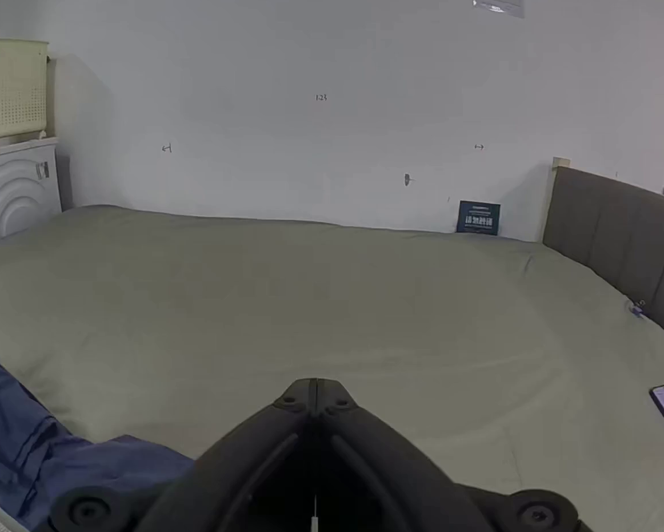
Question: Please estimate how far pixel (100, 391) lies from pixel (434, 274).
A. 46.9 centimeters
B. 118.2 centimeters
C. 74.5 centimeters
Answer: C.

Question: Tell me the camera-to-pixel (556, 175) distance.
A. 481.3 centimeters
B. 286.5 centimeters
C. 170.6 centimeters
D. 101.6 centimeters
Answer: D.

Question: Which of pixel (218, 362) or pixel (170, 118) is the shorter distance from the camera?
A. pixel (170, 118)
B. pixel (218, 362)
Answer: B.

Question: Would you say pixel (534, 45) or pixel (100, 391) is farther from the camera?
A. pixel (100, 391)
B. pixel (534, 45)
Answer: B.

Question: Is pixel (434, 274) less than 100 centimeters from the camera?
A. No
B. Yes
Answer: B.

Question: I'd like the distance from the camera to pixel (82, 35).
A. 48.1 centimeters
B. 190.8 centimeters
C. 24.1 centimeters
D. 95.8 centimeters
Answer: D.

